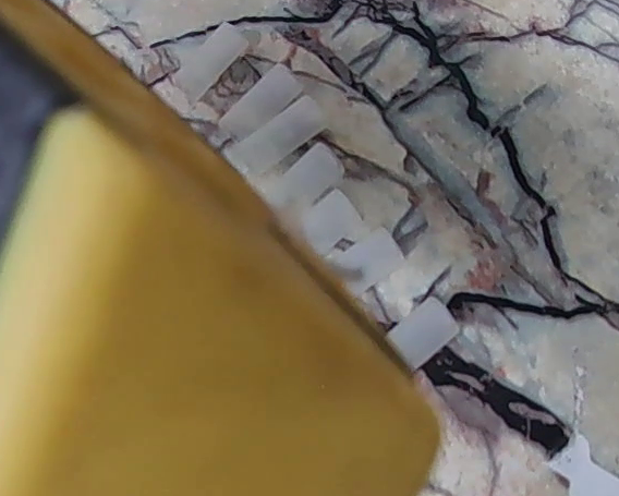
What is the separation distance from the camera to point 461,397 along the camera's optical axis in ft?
0.76

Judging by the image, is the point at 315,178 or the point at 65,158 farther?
the point at 315,178

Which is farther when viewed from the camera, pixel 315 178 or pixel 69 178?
pixel 315 178

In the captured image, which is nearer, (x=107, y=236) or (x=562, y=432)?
(x=107, y=236)

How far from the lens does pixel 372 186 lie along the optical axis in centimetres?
27.4

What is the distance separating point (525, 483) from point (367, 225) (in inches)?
4.22

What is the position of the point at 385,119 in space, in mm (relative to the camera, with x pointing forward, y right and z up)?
(286, 31, 51)

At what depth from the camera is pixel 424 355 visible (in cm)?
24.0

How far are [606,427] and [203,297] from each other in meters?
0.21

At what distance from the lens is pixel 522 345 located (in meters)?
0.23

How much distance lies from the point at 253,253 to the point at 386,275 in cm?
21.9

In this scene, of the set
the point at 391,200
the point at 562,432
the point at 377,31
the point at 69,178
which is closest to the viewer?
the point at 69,178

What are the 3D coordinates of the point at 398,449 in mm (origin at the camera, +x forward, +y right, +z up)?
(51, 7, -14)

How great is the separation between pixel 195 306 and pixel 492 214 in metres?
0.23

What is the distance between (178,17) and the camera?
13.54 inches

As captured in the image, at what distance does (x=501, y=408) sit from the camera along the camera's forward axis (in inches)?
8.92

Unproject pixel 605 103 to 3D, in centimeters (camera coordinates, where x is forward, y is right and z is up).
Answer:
(26.6, 11.7, 5.9)

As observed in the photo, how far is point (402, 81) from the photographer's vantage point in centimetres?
29.2

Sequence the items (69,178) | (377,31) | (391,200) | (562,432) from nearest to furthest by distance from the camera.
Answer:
1. (69,178)
2. (562,432)
3. (391,200)
4. (377,31)

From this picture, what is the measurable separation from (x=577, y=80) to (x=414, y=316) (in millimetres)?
120

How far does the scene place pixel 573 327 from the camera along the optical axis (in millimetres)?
232

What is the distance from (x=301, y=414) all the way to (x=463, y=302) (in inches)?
8.26

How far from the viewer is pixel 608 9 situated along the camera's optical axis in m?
0.28
